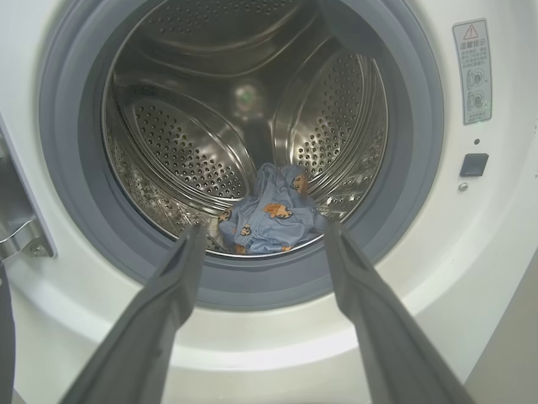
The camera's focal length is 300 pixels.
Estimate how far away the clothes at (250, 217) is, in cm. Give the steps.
Real size ≈ 14.8 cm
Edge pixels: (218, 231), (306, 194)
Apparent size = √((306 − 218)² + (231 − 194)²) = 95 px
Distance = focal length × real size ÷ apparent size = 300 × 14.8 ÷ 95 = 46.7 cm
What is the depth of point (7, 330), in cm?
22.0
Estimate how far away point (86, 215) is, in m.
0.25
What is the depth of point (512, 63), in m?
0.23
